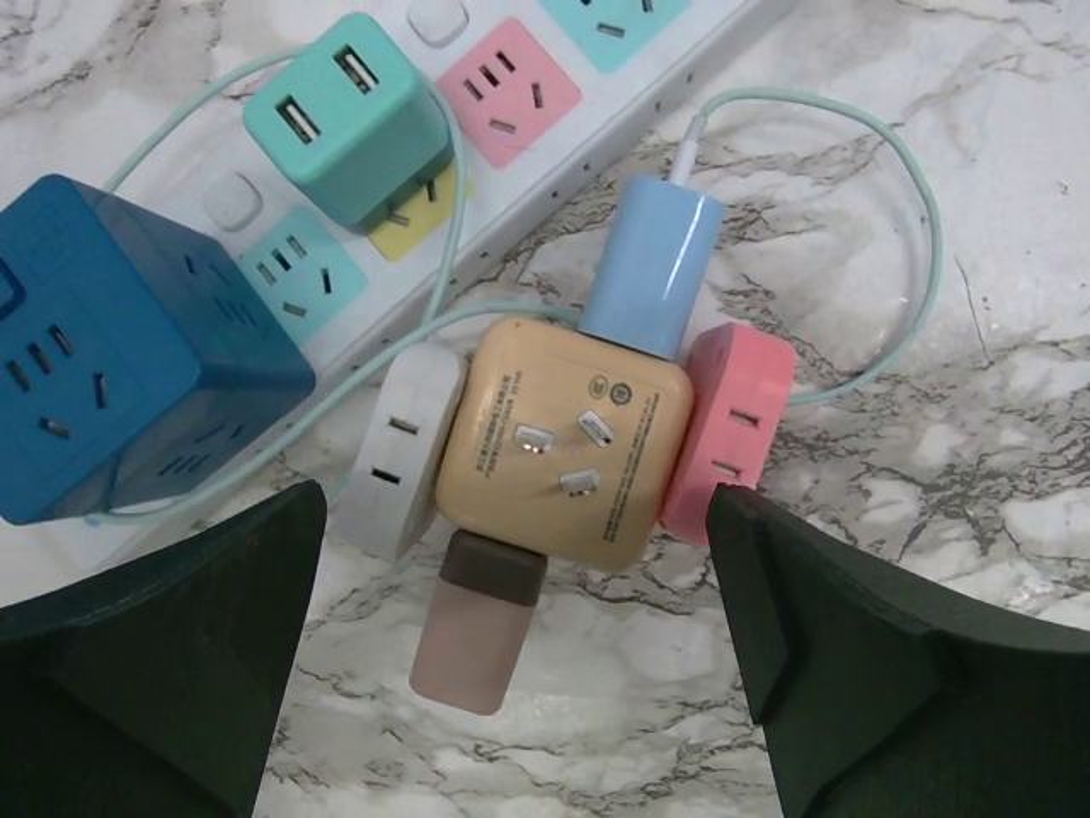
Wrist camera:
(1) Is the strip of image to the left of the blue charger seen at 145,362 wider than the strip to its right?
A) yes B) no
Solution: B
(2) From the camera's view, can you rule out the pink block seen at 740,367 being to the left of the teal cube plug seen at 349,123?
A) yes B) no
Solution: A
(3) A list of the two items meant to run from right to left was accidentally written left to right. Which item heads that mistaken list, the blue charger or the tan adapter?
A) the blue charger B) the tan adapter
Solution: A
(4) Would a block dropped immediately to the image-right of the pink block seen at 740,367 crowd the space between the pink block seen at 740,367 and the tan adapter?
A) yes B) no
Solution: B
